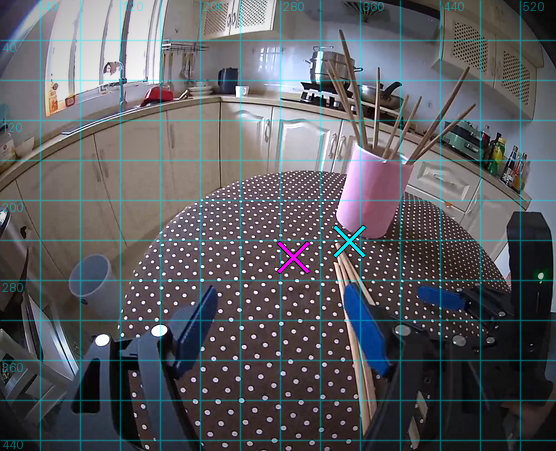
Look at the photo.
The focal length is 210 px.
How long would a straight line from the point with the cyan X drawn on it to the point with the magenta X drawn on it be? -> 8.3 centimetres.
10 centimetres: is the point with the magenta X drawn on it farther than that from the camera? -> Yes.
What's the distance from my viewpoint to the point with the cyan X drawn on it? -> 26.8 centimetres.
